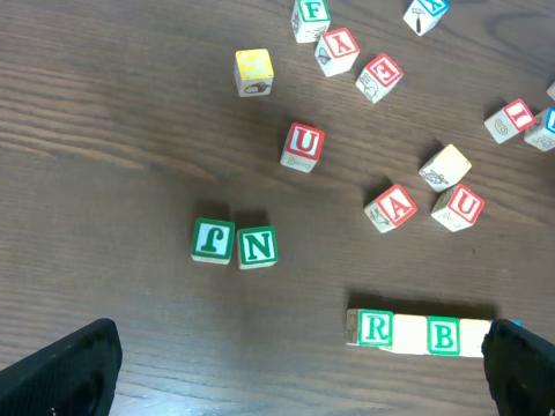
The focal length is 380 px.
If a banner gradually covered the image from the top down, which of the red-lettered cube at (304, 140) or the skewed yellow cube at (253, 67) would be hidden first? Answer: the skewed yellow cube
Rotate this image 180 degrees: would the skewed yellow cube at (253, 67) then appear higher than the red-lettered cube at (304, 140)? Answer: no
